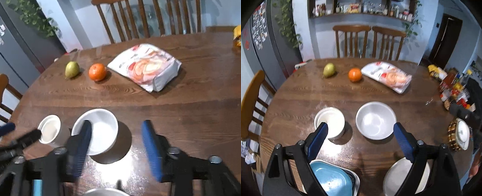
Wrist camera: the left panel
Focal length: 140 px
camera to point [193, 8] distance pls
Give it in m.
It's 0.97 meters away.
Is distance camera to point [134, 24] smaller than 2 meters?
yes
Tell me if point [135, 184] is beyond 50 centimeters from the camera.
no
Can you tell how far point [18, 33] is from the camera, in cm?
Around 94 centimeters.
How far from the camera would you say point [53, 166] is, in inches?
3 inches, roughly.
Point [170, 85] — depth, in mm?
Estimated at 382 millimeters.
